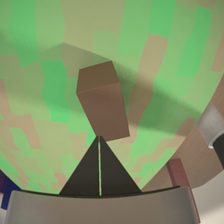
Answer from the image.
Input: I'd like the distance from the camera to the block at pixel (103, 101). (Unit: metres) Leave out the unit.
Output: 0.15
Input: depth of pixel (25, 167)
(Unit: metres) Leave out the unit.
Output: 0.35
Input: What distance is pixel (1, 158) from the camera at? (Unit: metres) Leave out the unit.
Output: 0.31
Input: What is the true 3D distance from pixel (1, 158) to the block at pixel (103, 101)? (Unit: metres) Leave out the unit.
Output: 0.38
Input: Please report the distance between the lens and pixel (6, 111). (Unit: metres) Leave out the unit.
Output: 0.20
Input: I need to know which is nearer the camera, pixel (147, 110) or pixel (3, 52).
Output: pixel (3, 52)
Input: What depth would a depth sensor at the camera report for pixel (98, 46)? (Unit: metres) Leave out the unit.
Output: 0.16
